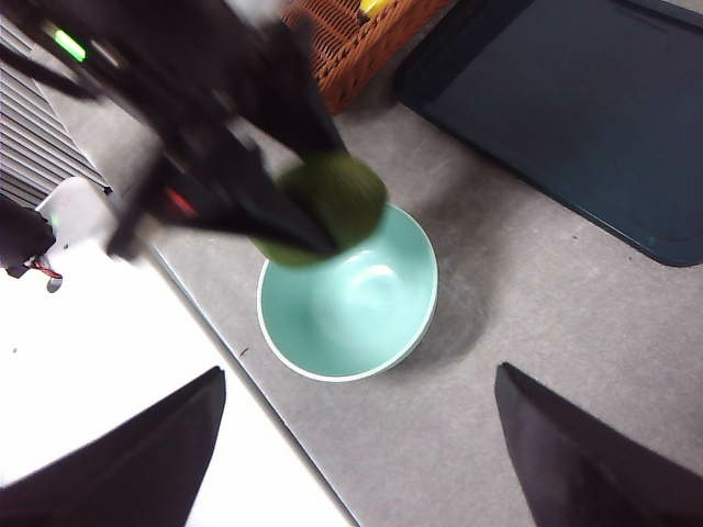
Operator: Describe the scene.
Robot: A dark robotic gripper holds a green object above a bowl on a grey surface. A dark tray lies to the right, and part of a brown woven basket is visible at the top. A bright white area fills the lower left.
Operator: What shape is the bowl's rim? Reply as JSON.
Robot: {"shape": "round"}
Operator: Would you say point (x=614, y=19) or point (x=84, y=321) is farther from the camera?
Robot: point (x=84, y=321)
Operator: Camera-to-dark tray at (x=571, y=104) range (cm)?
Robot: roughly 35.2cm
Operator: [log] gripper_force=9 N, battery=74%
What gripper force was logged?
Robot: 9 N
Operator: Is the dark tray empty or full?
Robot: The visible part is empty
